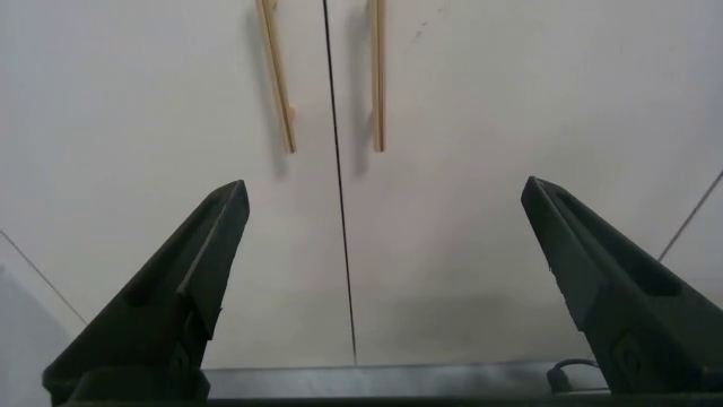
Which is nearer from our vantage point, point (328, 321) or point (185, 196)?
point (185, 196)

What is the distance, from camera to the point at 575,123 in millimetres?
345

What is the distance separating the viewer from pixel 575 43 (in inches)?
11.60

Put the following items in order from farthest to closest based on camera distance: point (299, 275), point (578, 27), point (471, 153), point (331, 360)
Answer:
point (331, 360) → point (299, 275) → point (471, 153) → point (578, 27)

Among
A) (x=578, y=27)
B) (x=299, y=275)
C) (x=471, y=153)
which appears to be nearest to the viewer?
(x=578, y=27)

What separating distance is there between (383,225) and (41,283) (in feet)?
1.491

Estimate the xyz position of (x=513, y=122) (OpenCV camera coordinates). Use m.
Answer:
(0.143, -0.080, 0.342)

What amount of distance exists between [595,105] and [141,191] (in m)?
0.456

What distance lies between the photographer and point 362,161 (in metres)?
0.368

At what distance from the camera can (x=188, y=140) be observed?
1.131 feet

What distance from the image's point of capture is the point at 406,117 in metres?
0.335

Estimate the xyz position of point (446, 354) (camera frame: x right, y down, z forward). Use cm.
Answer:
(15.5, 26.2, 65.4)

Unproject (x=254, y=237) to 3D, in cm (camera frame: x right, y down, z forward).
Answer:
(-12.6, 3.6, 43.7)

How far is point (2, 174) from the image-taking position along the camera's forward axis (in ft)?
1.185

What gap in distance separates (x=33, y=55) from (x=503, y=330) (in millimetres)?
672

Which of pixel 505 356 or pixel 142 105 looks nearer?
pixel 142 105

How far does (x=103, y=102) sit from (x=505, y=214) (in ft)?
1.368

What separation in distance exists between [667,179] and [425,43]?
12.52 inches

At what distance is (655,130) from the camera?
0.353m

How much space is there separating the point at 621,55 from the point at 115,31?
407mm

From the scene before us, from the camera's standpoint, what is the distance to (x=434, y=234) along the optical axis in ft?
1.449

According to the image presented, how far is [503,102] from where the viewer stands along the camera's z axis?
328mm

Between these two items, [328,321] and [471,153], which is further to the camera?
[328,321]
